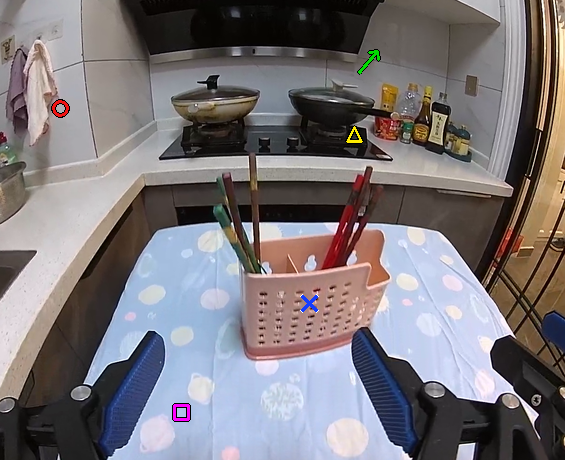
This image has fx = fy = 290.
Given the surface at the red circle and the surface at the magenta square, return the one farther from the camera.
the surface at the red circle
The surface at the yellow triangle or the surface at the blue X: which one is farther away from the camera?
the surface at the yellow triangle
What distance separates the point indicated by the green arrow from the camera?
about 1.136 metres
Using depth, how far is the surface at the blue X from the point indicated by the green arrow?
about 1.308 metres
